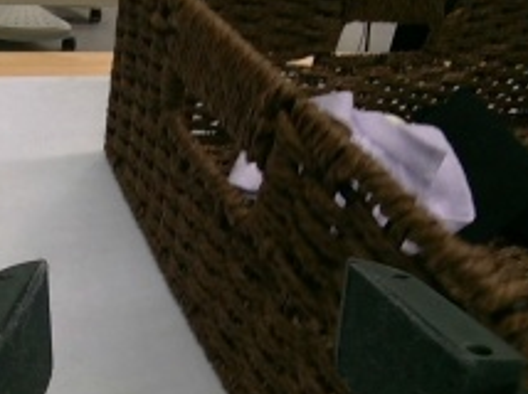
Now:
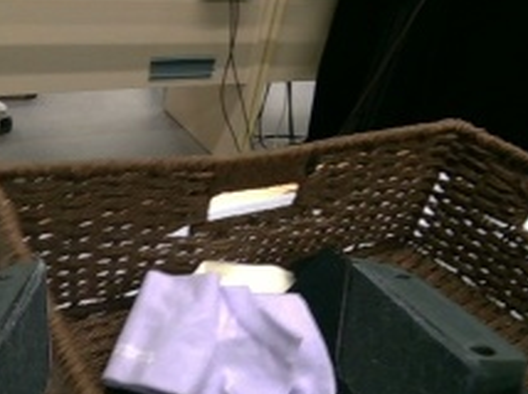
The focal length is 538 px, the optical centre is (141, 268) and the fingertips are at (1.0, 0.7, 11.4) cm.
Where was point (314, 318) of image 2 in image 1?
[452, 149]
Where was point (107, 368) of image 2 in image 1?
[231, 173]
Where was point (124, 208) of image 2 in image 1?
[255, 19]
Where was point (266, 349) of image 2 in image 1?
[402, 167]
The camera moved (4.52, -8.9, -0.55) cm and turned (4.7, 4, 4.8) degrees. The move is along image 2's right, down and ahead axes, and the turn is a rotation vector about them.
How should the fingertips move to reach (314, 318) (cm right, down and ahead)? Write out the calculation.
In image 1: (452, 149)
Lens distortion: small
Corrected for the turn = (452, 149) rotated by (-4.7, -4, -4.8) degrees = (391, 175)
Shift in y = 175 - 318 = -143 px
Pixels from centre = 175 - 268 = -93 px
Depth = (focal length * move down - pixels from centre * move ahead) / shift = (538 * (-8.9) - (-93) * (-0.55)) / (-143) = (-4788.2 - 51.15) / (-143) = -4839.35 / (-143) = 33.8 cm
Right of the camera = (x - centre x) * depth / focal length = (314 - 141) * 33.8 / 538 = 10.9 cm
Down from the camera = (y - centre y) * depth / focal length = (318 - 268) * 33.8 / 538 = 3.1 cm
Offset = (right, down, depth) - fingertips = (10.9, 3.1, 33.8) - (1.0, 0.7, 11.4) = (9.9, 2.4, 22.4) cm
Between the fingers? no
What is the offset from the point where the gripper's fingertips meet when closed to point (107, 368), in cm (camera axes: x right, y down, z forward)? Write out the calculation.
In image 1: (231, 173)
Lens distortion: small
Corrected for the turn = (231, 173) rotated by (-4.7, -4, -4.8) degrees = (186, 213)
Shift in y = 213 - 368 = -155 px
Pixels from centre = 213 - 268 = -55 px
Depth = (focal length * move down - pixels from centre * move ahead) / shift = (538 * (-8.9) - (-55) * (-0.55)) / (-155) = (-4788.2 - 30.25) / (-155) = -4818.45 / (-155) = 31.1 cm
Right of the camera = (x - centre x) * depth / focal length = (107 - 141) * 31.1 / 538 = -2.0 cm
Down from the camera = (y - centre y) * depth / focal length = (368 - 268) * 31.1 / 538 = 5.8 cm
Offset = (right, down, depth) - fingertips = (-2.0, 5.8, 31.1) - (1.0, 0.7, 11.4) = (-3.0, 5.1, 19.7) cm
Between the fingers? no
